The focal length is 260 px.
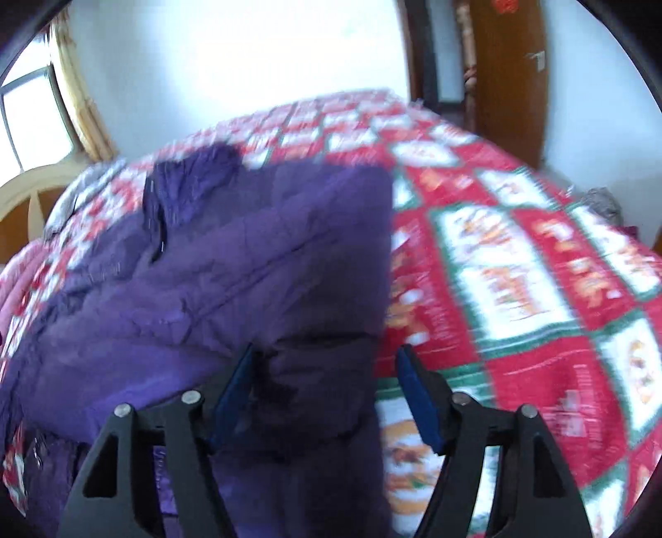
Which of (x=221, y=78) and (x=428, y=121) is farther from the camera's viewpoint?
(x=221, y=78)

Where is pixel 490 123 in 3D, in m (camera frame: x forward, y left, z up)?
(1.618, -1.557, 1.479)

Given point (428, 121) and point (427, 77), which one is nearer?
point (428, 121)

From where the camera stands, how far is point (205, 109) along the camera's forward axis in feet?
5.143

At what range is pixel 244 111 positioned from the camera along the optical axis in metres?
1.647

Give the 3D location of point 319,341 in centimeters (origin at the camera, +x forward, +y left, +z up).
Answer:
(11.0, 0.2, -2.6)

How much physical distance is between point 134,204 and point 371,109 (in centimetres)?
67.0

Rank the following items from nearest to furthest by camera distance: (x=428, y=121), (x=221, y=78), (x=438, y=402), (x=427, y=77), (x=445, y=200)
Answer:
(x=438, y=402) < (x=445, y=200) < (x=428, y=121) < (x=221, y=78) < (x=427, y=77)

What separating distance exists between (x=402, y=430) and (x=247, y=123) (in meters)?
1.006

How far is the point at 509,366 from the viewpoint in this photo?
0.117 metres

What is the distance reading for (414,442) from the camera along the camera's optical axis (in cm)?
10.5

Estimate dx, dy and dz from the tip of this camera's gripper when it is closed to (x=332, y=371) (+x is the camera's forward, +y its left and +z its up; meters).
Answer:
(-0.028, -0.003, 0.000)

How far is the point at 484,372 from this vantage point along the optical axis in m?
0.120

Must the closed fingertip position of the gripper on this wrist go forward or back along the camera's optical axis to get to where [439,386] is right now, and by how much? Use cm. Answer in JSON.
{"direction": "back", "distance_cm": 5.4}

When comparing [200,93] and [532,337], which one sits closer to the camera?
[532,337]

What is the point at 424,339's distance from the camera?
0.469 ft

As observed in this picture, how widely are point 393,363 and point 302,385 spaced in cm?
6.3

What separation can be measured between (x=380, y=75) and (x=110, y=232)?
7.021 feet

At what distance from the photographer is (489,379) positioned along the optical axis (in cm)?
11.6

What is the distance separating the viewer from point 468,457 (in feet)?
0.144

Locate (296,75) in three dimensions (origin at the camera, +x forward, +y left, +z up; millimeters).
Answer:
(1480, 208, 1608)

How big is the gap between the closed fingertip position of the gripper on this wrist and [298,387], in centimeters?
3.4

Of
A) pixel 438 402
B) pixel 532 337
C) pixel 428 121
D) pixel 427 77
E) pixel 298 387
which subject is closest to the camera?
pixel 438 402

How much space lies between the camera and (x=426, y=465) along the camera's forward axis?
0.312 ft

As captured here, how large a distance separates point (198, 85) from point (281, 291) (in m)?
2.274

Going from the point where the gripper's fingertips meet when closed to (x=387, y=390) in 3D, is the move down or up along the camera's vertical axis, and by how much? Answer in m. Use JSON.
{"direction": "down", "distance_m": 0.022}

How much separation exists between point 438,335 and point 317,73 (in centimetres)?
213.2
